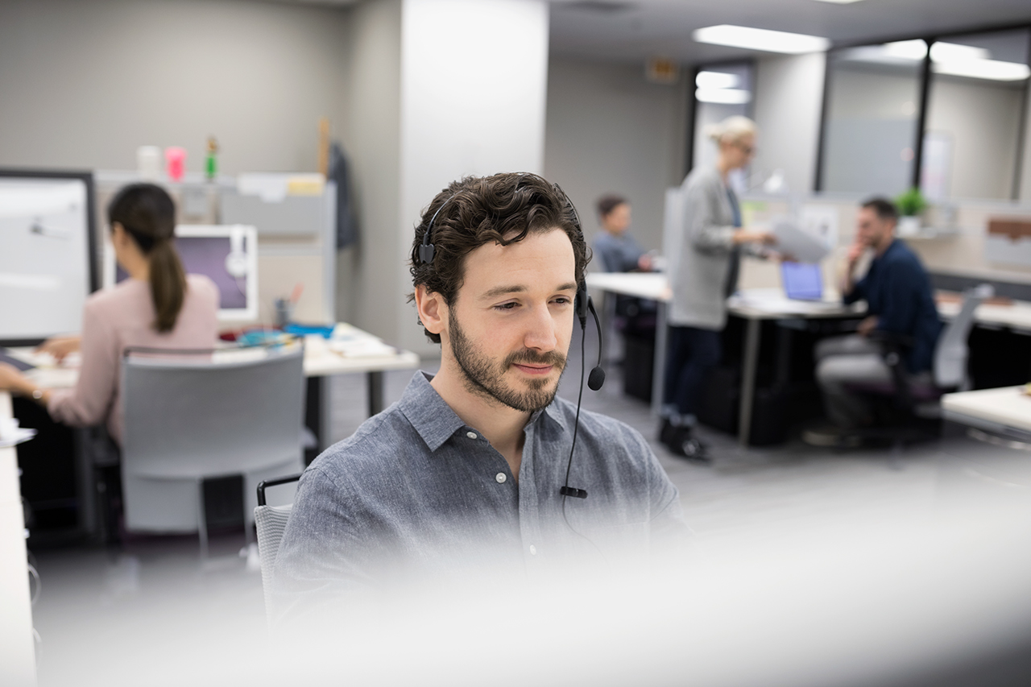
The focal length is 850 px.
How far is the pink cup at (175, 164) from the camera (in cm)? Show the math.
Edge pixels: (175, 146), (175, 181)
True span ≈ 12.4 cm
Apparent span = 181 − 146 = 35 px
Distance = focal length × true span ÷ apparent span = 850 × 12.4 ÷ 35 = 301.1 cm
